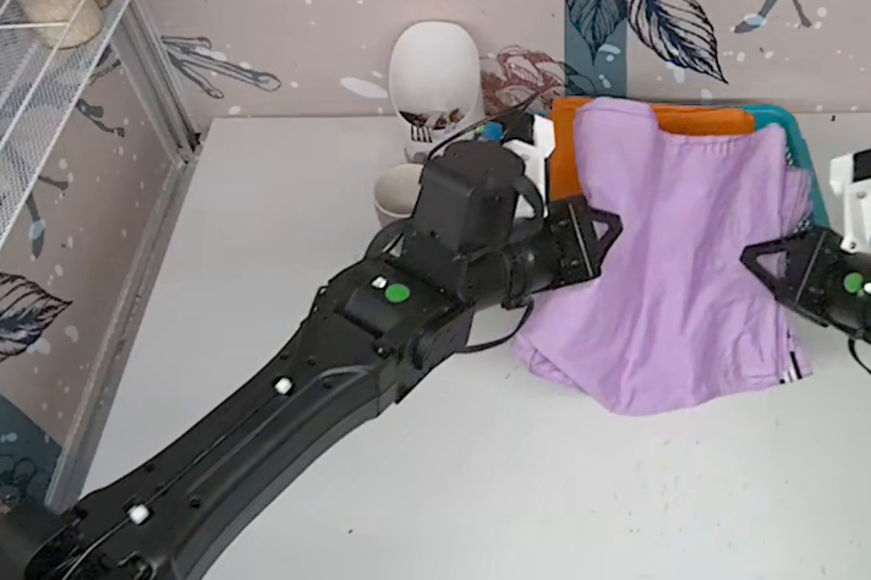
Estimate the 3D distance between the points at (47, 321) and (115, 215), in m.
0.23
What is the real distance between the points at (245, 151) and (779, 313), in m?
0.82
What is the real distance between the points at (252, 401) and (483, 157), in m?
0.22
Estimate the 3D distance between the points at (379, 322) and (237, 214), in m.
0.70
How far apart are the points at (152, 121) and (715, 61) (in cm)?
77.4
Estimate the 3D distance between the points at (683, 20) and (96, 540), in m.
0.93
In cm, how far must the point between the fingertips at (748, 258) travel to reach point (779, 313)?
6.2
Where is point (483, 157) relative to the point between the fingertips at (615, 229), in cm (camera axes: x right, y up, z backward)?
-10.0, 5.4, 16.8
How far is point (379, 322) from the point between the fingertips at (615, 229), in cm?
28.0
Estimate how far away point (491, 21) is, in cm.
116.4
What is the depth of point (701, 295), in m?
0.80
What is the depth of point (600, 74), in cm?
122.6
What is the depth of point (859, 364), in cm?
66.9
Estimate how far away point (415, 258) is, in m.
0.60
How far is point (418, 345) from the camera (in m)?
0.56
